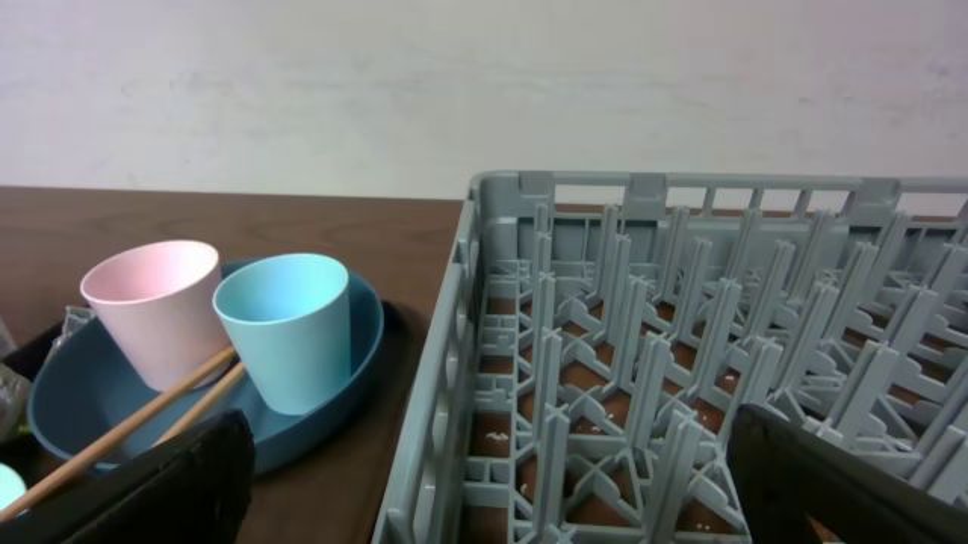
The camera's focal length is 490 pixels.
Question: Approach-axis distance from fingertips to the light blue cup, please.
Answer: 8.1 inches

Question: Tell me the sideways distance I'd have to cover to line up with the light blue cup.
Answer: 5.1 inches to the left

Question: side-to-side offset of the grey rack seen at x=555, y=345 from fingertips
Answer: 1.5 inches to the right

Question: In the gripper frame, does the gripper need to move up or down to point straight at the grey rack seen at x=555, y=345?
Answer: down

